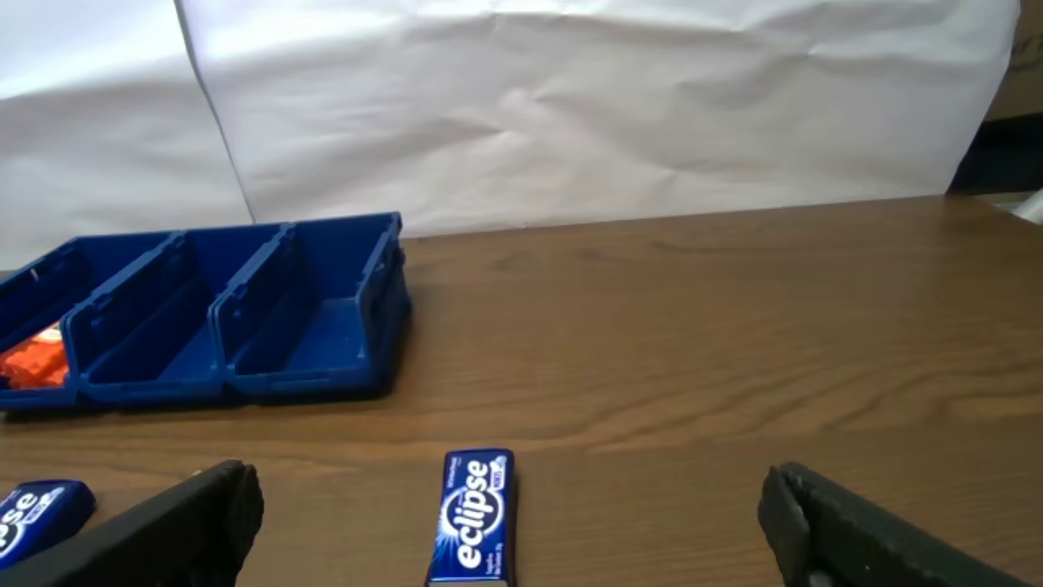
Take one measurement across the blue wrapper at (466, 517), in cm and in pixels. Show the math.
Actual size ~ 3.7 cm
Edge pixels: (438, 517), (513, 518)
Apparent size = sqrt((513 - 438)**2 + (518 - 517)**2) = 75 px
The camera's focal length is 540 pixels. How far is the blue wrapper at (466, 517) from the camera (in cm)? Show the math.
Depth = focal length * actual size / apparent size = 540 * 3.7 / 75 = 26.6 cm
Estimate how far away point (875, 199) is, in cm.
61.8
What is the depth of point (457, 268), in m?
0.55
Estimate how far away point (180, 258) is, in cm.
45.0
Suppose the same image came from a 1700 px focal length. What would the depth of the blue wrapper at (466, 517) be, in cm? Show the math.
Depth = focal length * actual size / apparent size = 1700 * 3.7 / 75 = 83.9 cm
